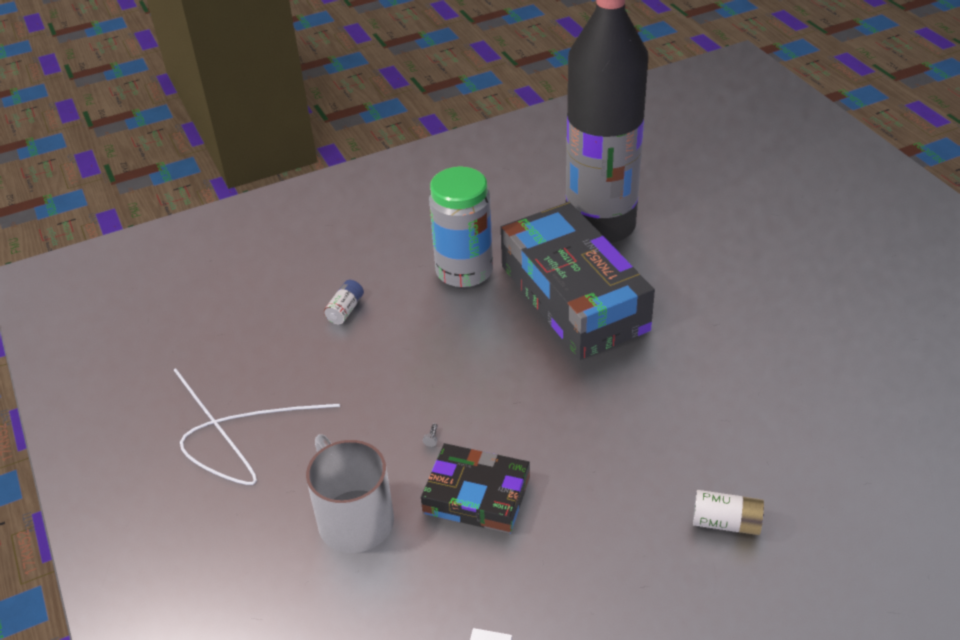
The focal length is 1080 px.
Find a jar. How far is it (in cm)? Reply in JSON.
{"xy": [461, 226], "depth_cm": 120.1}
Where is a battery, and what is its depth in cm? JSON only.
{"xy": [728, 512], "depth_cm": 98.8}
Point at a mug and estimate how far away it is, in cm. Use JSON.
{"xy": [348, 481], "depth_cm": 104.5}
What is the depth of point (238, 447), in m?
1.107
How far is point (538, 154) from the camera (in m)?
1.460
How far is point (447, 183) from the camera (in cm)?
120.1
